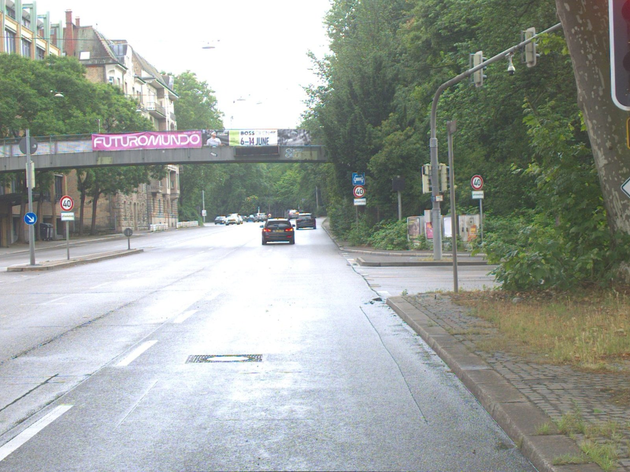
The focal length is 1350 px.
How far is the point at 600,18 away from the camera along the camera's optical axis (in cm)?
2245

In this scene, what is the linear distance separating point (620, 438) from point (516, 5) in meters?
48.5

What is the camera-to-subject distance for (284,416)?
34.4 feet

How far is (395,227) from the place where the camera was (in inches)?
2379

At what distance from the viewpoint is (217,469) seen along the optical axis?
824 cm

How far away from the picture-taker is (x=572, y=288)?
857 inches

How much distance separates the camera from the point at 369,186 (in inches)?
2510

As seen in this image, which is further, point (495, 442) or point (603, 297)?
point (603, 297)

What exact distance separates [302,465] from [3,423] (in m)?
2.89

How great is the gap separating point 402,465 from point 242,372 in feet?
17.3

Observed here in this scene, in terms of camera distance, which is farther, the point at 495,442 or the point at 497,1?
the point at 497,1

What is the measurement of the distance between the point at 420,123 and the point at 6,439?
187 feet

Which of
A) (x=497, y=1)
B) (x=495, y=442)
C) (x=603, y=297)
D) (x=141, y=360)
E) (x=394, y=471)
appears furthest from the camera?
(x=497, y=1)

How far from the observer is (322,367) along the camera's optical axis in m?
13.8

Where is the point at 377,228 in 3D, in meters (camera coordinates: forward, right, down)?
(62.37, 2.91, -0.35)

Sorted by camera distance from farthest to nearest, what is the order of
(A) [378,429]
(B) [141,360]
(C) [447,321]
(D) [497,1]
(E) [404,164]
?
(E) [404,164] > (D) [497,1] > (C) [447,321] > (B) [141,360] > (A) [378,429]

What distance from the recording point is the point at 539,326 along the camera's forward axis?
1636cm

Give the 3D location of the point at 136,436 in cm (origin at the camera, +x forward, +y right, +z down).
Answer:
(960, -127, 142)

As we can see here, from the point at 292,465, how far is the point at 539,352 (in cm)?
549

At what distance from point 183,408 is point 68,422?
1121 millimetres

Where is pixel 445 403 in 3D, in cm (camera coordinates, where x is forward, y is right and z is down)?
(1113, 108, 137)

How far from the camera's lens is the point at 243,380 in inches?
502
